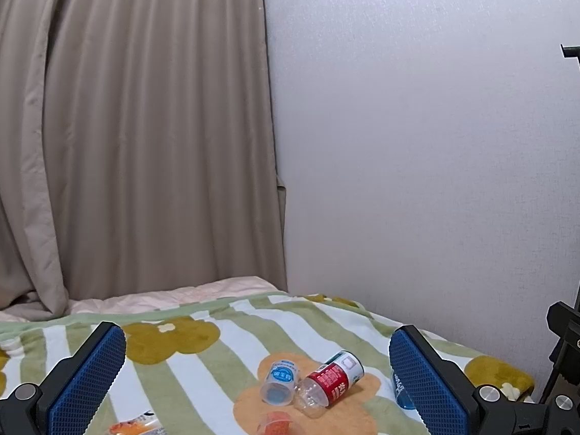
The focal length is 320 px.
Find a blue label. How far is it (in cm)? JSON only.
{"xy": [281, 382], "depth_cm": 51.2}
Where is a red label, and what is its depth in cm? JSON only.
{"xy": [330, 382], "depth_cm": 47.4}
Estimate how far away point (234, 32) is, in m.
1.128
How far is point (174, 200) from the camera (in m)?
1.117
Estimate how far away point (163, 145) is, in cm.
108.0
